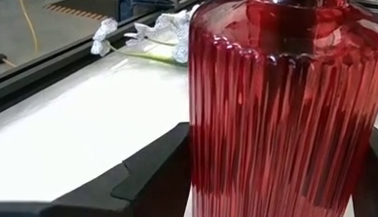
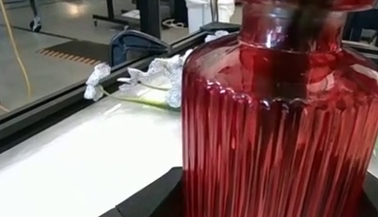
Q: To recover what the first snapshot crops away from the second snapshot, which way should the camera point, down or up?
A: Up
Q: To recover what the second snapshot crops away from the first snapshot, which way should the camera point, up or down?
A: Down
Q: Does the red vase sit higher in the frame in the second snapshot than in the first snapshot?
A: No
